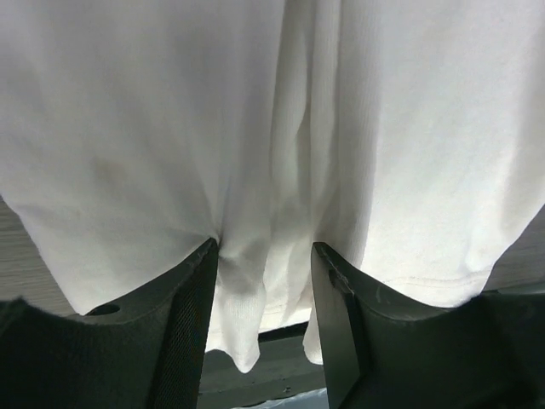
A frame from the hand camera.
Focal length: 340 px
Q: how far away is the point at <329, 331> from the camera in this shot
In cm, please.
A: The depth is 10.4 centimetres.
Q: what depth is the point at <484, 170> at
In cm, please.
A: Estimated at 16.0 centimetres.
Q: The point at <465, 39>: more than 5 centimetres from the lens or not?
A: yep
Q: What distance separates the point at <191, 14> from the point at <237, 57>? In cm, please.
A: They're about 1.7 centimetres apart.
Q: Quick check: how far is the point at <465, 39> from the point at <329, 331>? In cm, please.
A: It's about 11.1 centimetres.
